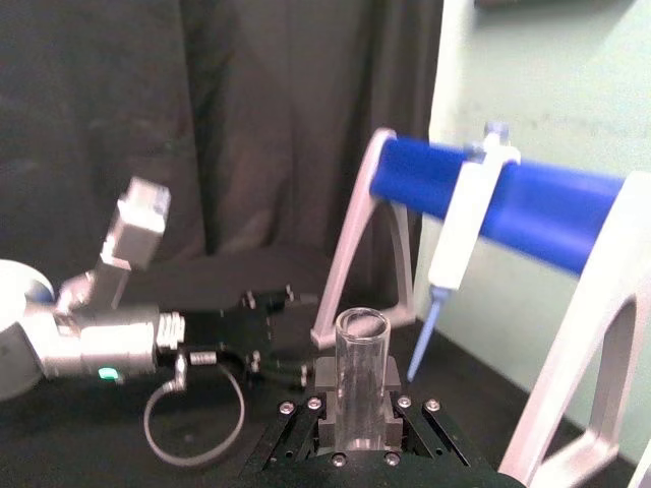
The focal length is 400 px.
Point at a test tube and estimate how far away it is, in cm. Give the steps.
Position in the image: (361, 379)
Edges: (336, 379), (385, 380)
Apparent size = sqrt((385 - 336)^2 + (380 - 379)^2) = 49 px
Real size: about 1.6 cm
Depth = focal length * real size / apparent size = 400 * 1.6 / 49 = 13.1 cm
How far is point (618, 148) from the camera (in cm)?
60.0
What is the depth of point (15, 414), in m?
0.401
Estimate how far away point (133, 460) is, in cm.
36.1
